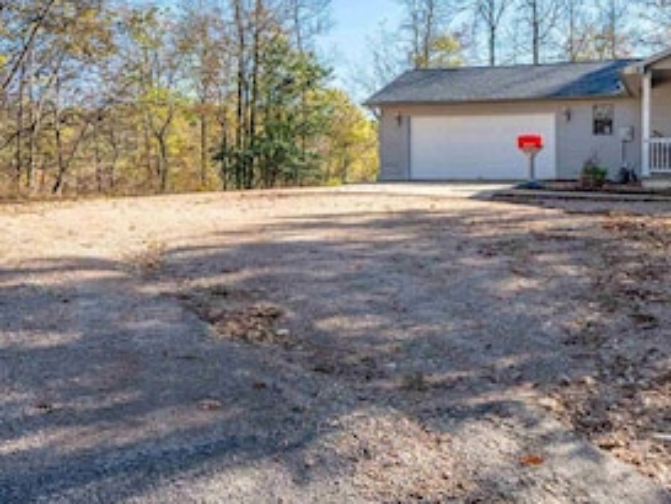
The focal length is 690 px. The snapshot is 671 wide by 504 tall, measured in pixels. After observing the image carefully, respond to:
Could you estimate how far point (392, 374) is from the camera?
3.47 meters

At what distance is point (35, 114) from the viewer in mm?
17150

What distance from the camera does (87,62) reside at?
16233 mm

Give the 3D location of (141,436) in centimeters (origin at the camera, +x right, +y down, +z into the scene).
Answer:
(-72, 68, 284)

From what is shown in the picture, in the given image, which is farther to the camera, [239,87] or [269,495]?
[239,87]

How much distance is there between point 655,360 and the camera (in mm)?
3618

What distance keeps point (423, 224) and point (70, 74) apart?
11754 millimetres

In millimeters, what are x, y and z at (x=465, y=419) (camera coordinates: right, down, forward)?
(568, 698, 3005)

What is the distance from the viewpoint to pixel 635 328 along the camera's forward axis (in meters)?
4.07

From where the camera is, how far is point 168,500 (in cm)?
243

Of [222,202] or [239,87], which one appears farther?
[239,87]

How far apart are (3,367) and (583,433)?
2.62 meters

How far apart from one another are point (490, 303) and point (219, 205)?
682cm

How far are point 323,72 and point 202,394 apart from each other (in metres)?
19.5

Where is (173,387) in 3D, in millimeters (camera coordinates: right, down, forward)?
(-699, 581, 3278)

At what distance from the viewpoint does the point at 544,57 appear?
27057mm

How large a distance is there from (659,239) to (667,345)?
3168mm

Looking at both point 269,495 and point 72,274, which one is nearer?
point 269,495

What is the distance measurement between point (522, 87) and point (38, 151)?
1294 cm

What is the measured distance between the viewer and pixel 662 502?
2.42m

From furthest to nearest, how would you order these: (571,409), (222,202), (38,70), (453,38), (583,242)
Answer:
1. (453,38)
2. (38,70)
3. (222,202)
4. (583,242)
5. (571,409)

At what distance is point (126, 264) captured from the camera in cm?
569

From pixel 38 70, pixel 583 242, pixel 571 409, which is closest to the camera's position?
pixel 571 409
